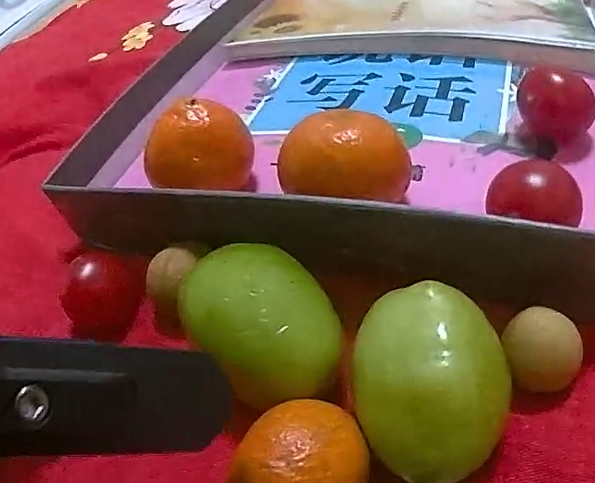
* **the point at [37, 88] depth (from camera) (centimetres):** 36.4
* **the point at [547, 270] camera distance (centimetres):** 12.5
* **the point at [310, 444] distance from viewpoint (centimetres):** 10.5
